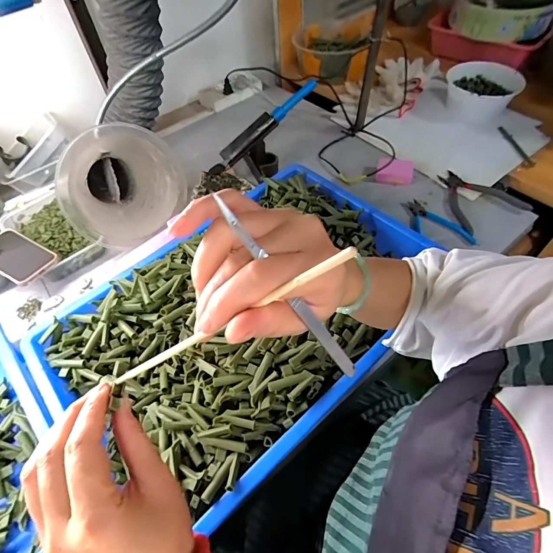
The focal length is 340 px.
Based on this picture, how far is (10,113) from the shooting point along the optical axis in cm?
78.6

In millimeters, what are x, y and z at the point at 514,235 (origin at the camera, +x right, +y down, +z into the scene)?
(433, -74, 625)

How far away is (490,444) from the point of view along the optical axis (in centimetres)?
23.2

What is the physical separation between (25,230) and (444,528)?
2.765 feet

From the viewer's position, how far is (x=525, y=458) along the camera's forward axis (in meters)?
0.214

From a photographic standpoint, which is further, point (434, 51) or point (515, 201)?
point (434, 51)

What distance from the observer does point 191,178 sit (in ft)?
2.676

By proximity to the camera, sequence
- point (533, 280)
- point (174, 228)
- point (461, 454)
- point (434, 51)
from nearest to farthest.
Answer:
point (174, 228), point (461, 454), point (533, 280), point (434, 51)

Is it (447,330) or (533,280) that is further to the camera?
(447,330)

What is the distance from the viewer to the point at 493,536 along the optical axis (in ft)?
0.660

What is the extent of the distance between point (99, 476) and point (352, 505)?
0.894 feet

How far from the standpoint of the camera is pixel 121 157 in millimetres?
689

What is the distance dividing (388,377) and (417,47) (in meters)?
1.155

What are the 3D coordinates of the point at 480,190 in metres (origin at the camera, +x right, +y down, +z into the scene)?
(0.412, -0.175, 0.692)

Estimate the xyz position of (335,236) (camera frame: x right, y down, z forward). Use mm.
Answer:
(97, -66, 566)

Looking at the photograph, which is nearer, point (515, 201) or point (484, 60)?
point (515, 201)

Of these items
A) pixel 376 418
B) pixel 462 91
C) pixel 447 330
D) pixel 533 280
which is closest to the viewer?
pixel 533 280

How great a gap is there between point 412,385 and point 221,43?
1.195 metres

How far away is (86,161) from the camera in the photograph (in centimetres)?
63.2

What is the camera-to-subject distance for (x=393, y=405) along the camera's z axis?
1.929 ft

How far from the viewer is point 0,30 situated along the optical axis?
0.718 metres

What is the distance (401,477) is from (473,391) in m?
0.083

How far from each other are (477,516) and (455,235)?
20.87 inches
